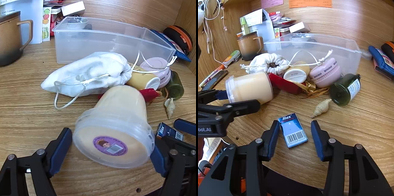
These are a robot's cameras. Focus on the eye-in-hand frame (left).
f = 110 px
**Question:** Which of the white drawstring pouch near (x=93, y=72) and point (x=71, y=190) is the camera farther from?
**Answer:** The white drawstring pouch near (x=93, y=72) is farther.

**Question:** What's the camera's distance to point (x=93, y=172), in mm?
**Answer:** Its depth is about 98 mm.

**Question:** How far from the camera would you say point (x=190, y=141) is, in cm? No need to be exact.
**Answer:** 13 cm, roughly.

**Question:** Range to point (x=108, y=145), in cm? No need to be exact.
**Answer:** 8 cm from the camera.

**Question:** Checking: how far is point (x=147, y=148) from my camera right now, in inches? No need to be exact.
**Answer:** The depth is 3 in.

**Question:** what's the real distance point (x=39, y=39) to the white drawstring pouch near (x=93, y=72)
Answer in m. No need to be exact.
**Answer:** About 0.26 m.

